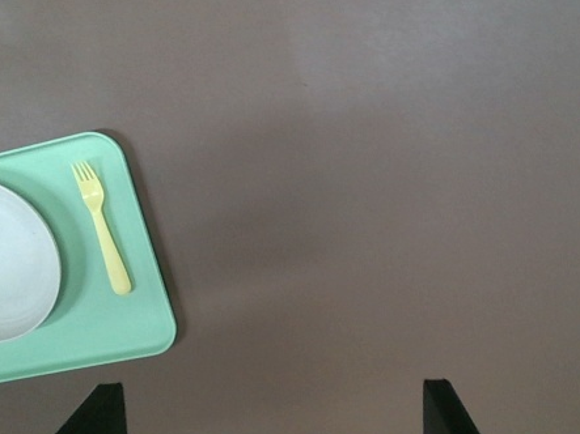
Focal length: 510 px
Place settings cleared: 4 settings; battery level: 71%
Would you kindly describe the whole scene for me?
A mint green tray sits at the left of a plain brown surface, partly cut off by the edge of the photo. On it are a white plate, also cut off, and a yellow fork. Two dark gripper tips show at the bottom, and the rest of the surface is empty.

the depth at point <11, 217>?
57.8 cm

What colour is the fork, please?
Pale yellow

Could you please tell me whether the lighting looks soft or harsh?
Soft, with gentle shadows

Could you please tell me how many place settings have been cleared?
4 place settings have been cleared.

